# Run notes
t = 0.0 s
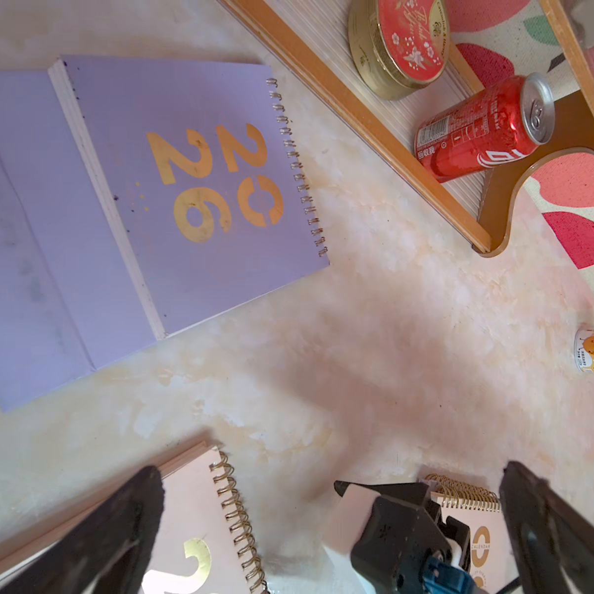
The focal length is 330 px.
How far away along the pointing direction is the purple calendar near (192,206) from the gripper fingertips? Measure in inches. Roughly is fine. 6
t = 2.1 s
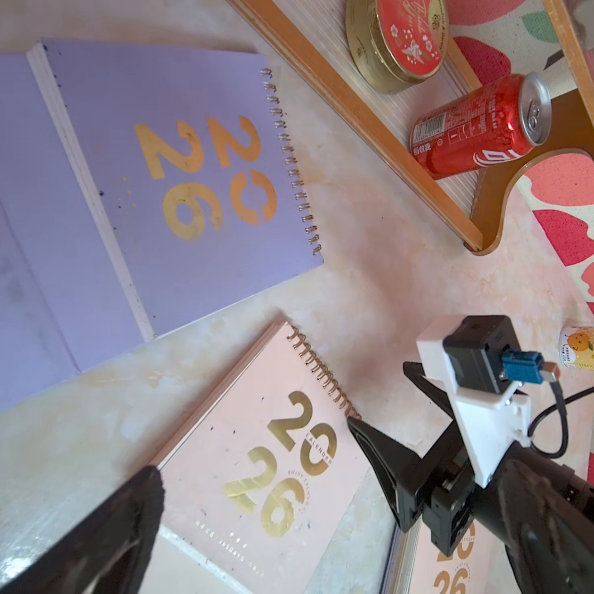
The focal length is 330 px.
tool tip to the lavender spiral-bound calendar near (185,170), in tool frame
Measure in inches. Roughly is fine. left: 3, up: 2, forward: 6
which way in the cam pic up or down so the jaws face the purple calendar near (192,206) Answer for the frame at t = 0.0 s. up
